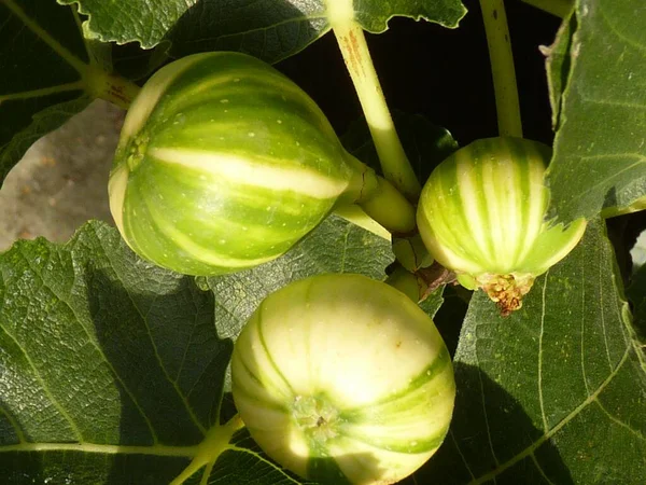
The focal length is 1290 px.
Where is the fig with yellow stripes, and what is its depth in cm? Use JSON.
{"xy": [229, 166], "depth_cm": 22.5}
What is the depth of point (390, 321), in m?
0.234
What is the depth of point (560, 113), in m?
0.207
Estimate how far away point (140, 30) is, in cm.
25.5
